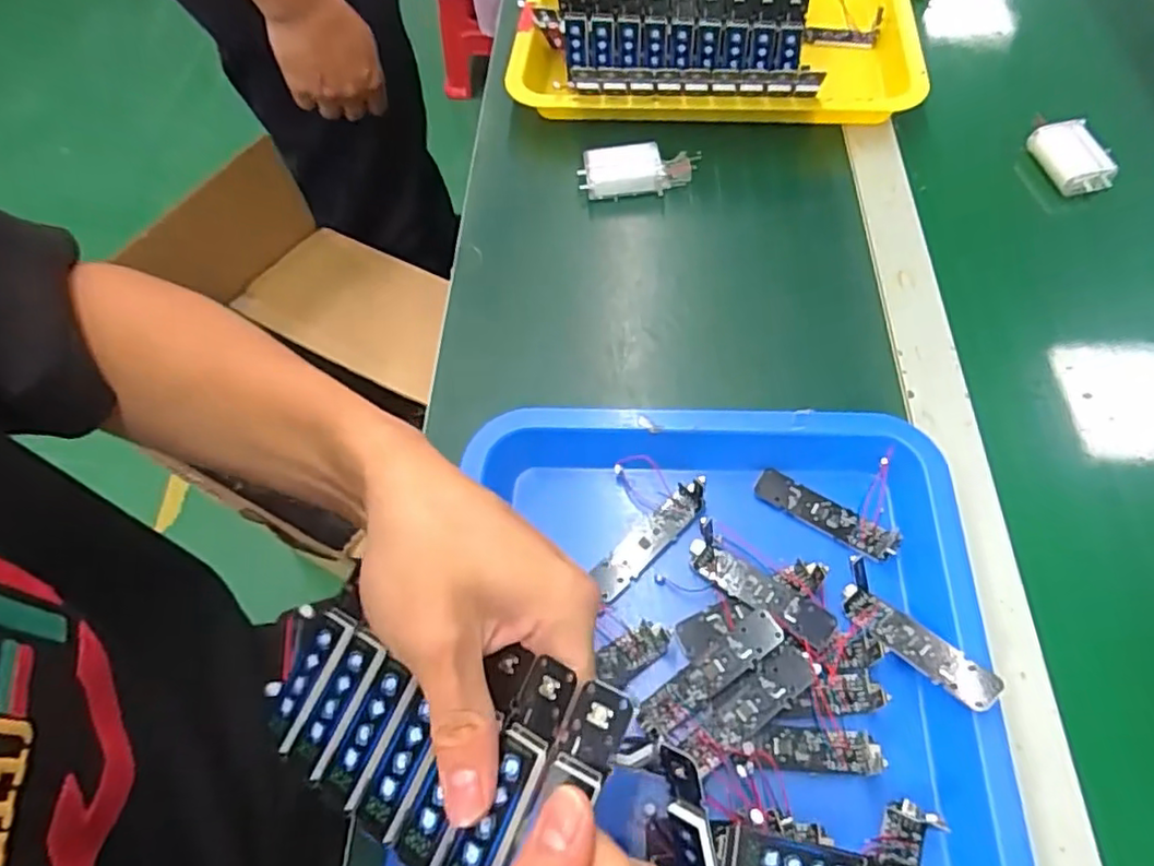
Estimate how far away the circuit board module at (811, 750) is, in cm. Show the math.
Edges: (753, 753), (885, 758)
Actual span ~ 6.1 cm
Span in pixels = sqrt((885 - 753)**2 + (758 - 753)**2) = 132 px
Focal length ~ 680 px
Depth = focal length * actual span / span in pixels = 680 * 6.1 / 132 = 31.4 cm
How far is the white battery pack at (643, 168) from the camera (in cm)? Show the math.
Edges: (579, 177), (693, 164)
Actual span ~ 8.6 cm
Span in pixels = sqrt((693 - 579)**2 + (177 - 164)**2) = 115 px
Depth = focal length * actual span / span in pixels = 680 * 8.6 / 115 = 50.9 cm
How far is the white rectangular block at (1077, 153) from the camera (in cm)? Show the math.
Edges: (1045, 124), (1098, 192)
Actual span ~ 6.6 cm
Span in pixels = sqrt((1098 - 1045)**2 + (192 - 124)**2) = 86 px
Depth = focal length * actual span / span in pixels = 680 * 6.6 / 86 = 52.2 cm
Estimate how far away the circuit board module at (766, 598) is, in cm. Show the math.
Edges: (691, 545), (834, 638)
Actual span ~ 8.8 cm
Span in pixels = sqrt((834 - 691)**2 + (638 - 545)**2) = 171 px
Depth = focal length * actual span / span in pixels = 680 * 8.8 / 171 = 35.0 cm
